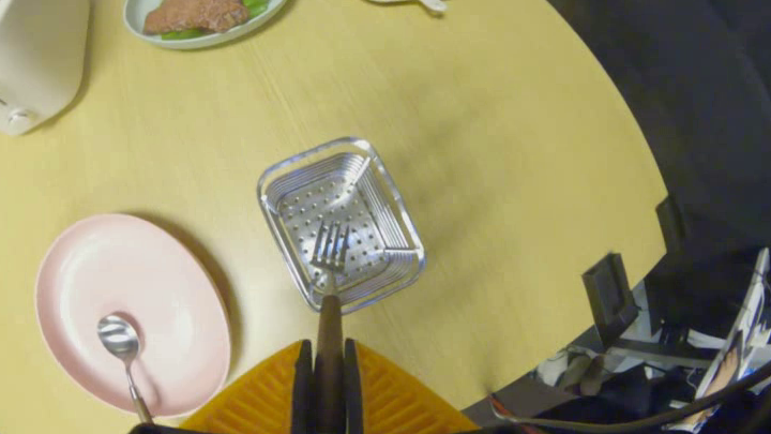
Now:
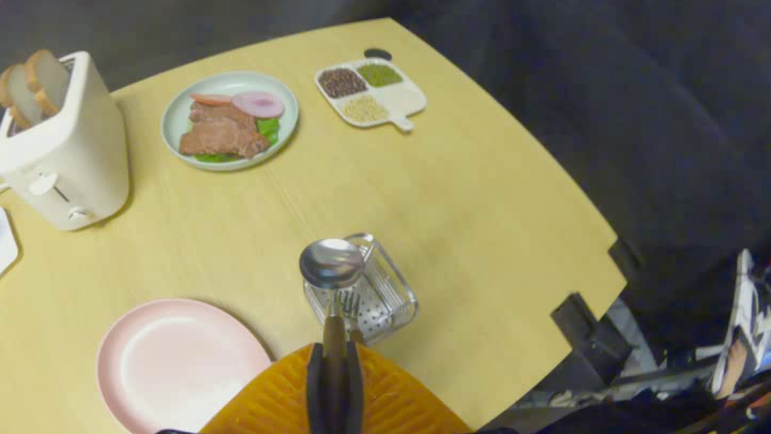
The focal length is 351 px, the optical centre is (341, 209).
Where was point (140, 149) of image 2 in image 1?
[101, 35]
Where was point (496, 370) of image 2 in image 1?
[506, 332]
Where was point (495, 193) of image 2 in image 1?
[540, 104]
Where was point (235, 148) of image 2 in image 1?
[205, 21]
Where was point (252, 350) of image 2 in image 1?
[196, 281]
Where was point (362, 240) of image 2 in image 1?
[356, 147]
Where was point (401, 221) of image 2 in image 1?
[415, 116]
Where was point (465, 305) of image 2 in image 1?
[484, 244]
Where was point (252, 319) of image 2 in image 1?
[208, 240]
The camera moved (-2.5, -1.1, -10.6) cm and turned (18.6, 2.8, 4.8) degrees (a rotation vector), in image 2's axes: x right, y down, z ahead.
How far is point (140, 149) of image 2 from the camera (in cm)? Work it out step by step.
Match in image 1: (101, 35)
Lens distortion: too large to triangulate
Depth: about 45.2 cm
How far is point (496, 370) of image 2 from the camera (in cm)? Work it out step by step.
Match in image 1: (506, 332)
Lens distortion: too large to triangulate
Depth: about 34.9 cm
